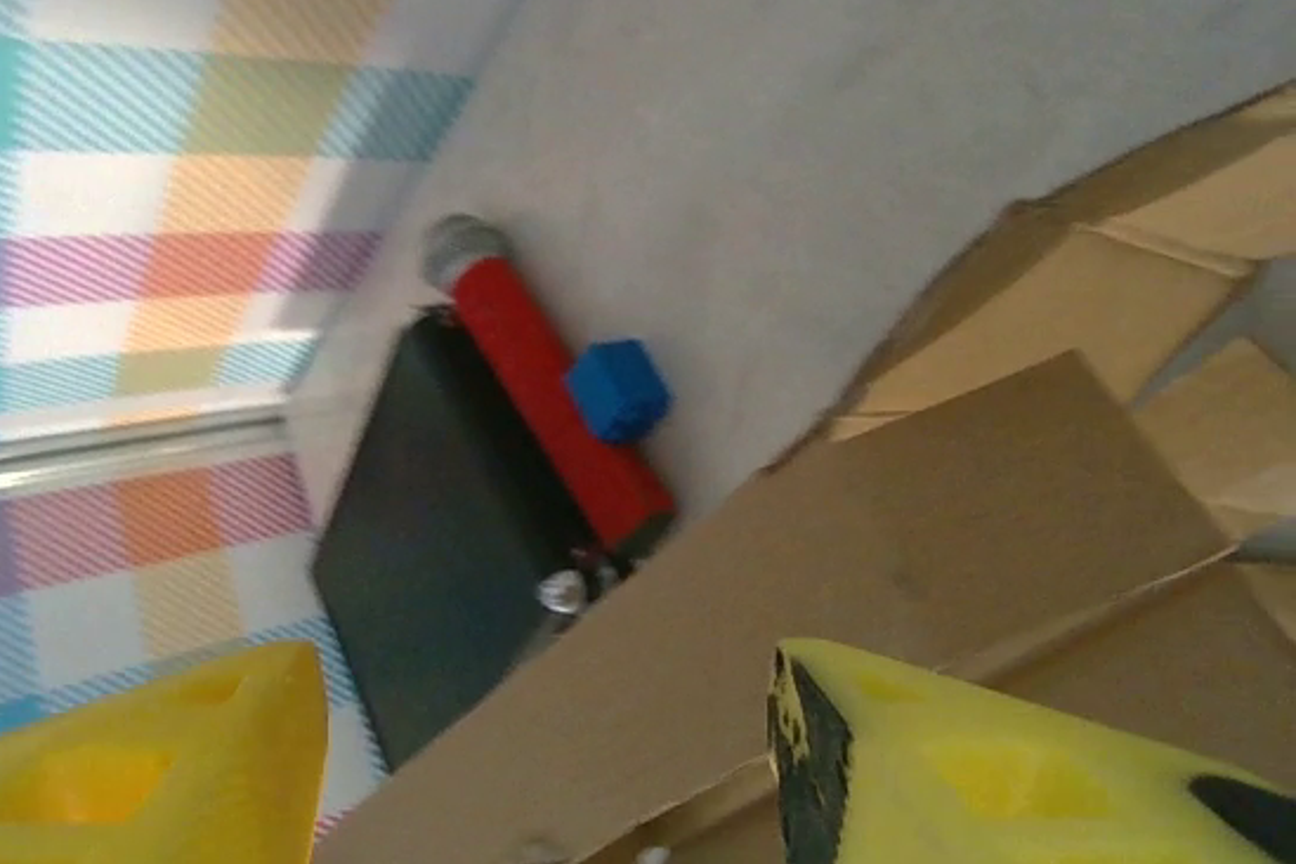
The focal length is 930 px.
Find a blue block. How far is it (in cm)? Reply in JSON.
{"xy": [617, 388], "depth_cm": 45.1}
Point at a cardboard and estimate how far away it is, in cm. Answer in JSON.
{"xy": [1016, 506], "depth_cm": 15.9}
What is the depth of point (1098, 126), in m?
0.29
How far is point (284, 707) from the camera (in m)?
0.08
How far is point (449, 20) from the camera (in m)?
0.53
